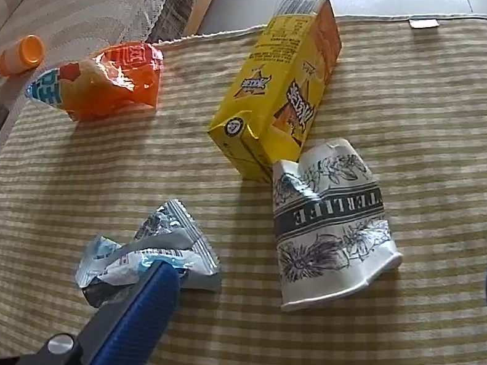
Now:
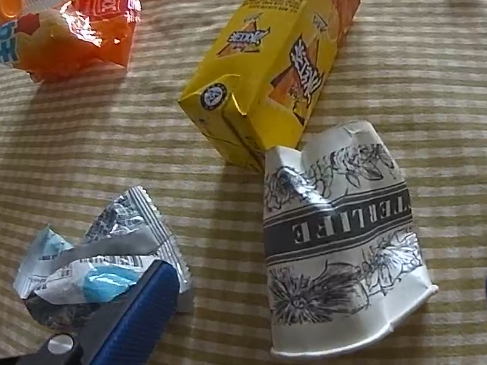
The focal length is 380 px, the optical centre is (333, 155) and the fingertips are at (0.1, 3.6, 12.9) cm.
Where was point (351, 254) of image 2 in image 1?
[334, 229]
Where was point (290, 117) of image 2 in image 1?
[290, 140]
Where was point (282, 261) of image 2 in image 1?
[287, 238]
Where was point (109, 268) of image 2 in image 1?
[157, 257]
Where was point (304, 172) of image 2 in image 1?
[300, 176]
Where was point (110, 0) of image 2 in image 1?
[137, 52]
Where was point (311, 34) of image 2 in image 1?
[302, 78]
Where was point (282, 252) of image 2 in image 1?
[287, 231]
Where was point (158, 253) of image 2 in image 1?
[192, 248]
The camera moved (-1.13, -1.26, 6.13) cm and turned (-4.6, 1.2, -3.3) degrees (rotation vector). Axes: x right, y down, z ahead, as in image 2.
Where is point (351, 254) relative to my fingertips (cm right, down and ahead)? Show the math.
Same point in image 1: (334, 229)
Lens distortion: small
With the camera's turn undone = (334, 229) rotated by (4.6, -1.2, 3.3) degrees = (323, 197)
Disparity in y = 197 - 254 = -57 px
Pixels from centre = 197 - 155 = 42 px
Depth = (focal length * move down - pixels from centre * move ahead) / disparity = (380 * (-1.26) - 42 * 6.13) / (-57) = (-478.8 - 257.46) / (-57) = -736.26 / (-57) = 12.9 cm
Right of the camera = (x - centre x) * depth / focal length = (351 - 333) * 12.9 / 380 = 0.6 cm
Down from the camera = (y - centre y) * depth / focal length = (254 - 155) * 12.9 / 380 = 3.4 cm
From the fingertips = (right, down, depth) - fingertips = (0.6, 3.4, 12.9) - (0.1, 3.6, 12.9) = (0.5, -0.2, 0.0) cm
Would the fingertips close on that exact spot? yes
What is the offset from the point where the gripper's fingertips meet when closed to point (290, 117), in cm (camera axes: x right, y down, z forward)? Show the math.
Same point in image 1: (290, 140)
Lens distortion: small
With the camera's turn undone = (290, 140) rotated by (4.6, -1.2, 3.3) degrees = (283, 107)
Disparity in y = 107 - 117 = -10 px
Pixels from centre = 107 - 155 = -48 px
Depth = (focal length * move down - pixels from centre * move ahead) / disparity = (380 * (-1.26) - (-48) * 6.13) / (-10) = (-478.8 - (-294.24)) / (-10) = -184.56 / (-10) = 18.5 cm
Right of the camera = (x - centre x) * depth / focal length = (290 - 333) * 18.5 / 380 = -2.1 cm
Down from the camera = (y - centre y) * depth / focal length = (117 - 155) * 18.5 / 380 = -1.9 cm
From the fingertips = (right, down, depth) - fingertips = (-2.1, -1.9, 18.5) - (0.1, 3.6, 12.9) = (-2.2, -5.5, 5.6) cm
Would the fingertips close on that exact spot? no
